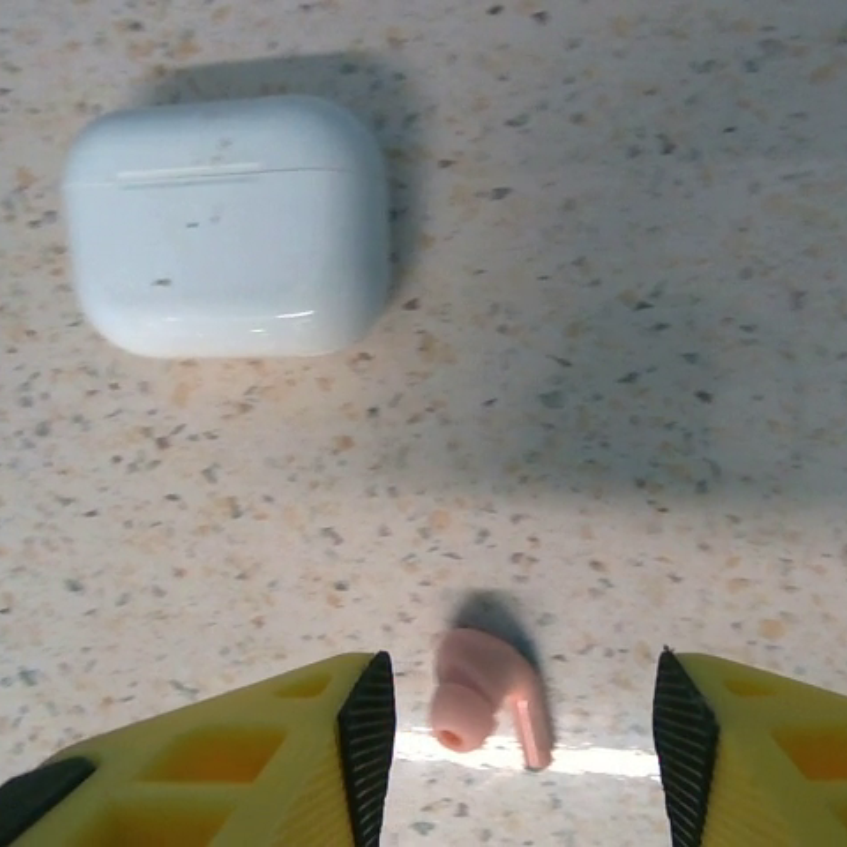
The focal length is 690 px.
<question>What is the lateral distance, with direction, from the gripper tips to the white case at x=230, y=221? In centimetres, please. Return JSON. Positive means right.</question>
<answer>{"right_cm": -4.9}</answer>
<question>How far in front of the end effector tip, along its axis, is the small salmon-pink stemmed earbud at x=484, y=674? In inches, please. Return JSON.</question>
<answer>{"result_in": 1.1}</answer>
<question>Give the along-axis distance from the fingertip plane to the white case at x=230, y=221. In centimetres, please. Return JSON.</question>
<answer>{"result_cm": 5.0}</answer>
